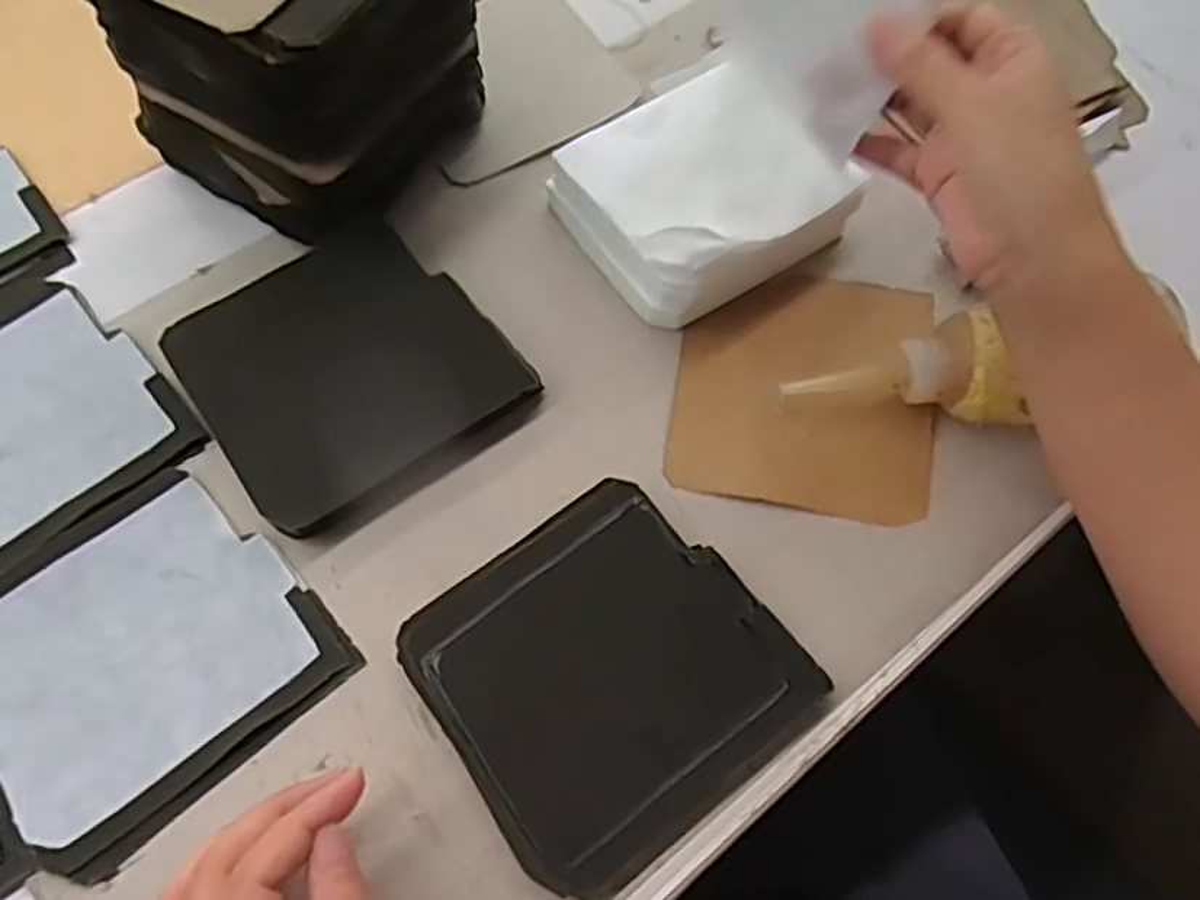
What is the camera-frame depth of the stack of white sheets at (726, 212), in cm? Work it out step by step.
Edges: (587, 257), (807, 134)
True size parallel to the image plane ≈ 13.2 cm
Size in pixels = sqrt((807 - 587)^2 + (257 - 134)^2) = 252 px
Focal length ≈ 830 px
Depth = focal length * true size / size in pixels = 830 * 13.2 / 252 = 43.5 cm
